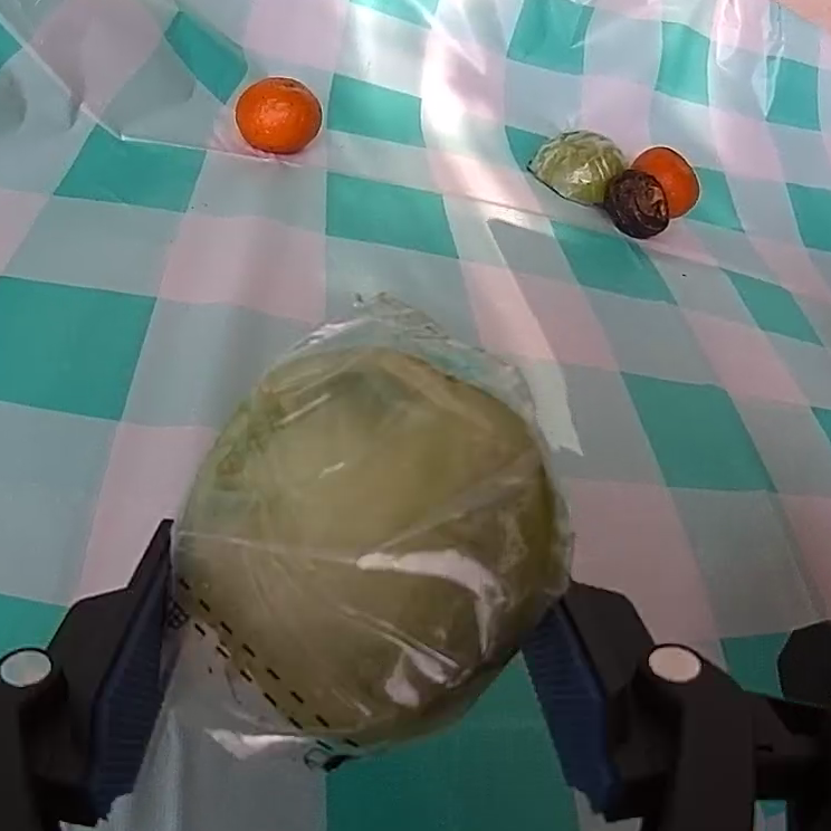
- If this picture were rotated 180 degrees, would the lone small orange mandarin at (279, 116) end up to the right or left of the dark brown wrinkled fruit at (639, 203)?
- Right
- Always grabbing the rightmost remaining item in view, which of the small wrapped green fruit at (579, 166) or the plastic-wrapped pale green round fruit at (374, 540) gets picked second?
- The plastic-wrapped pale green round fruit
- Which sits closer to the frame's left border: the plastic-wrapped pale green round fruit at (374, 540) or the small wrapped green fruit at (579, 166)?
- The plastic-wrapped pale green round fruit
- Which of the lone small orange mandarin at (279, 116) or the dark brown wrinkled fruit at (639, 203) does not have the other one to its left, from the camera's view?
- The lone small orange mandarin
- If the robot must leave behind whichever item appears nearer the top of the photo, which of the plastic-wrapped pale green round fruit at (374, 540) or the dark brown wrinkled fruit at (639, 203) does it take?
- The plastic-wrapped pale green round fruit
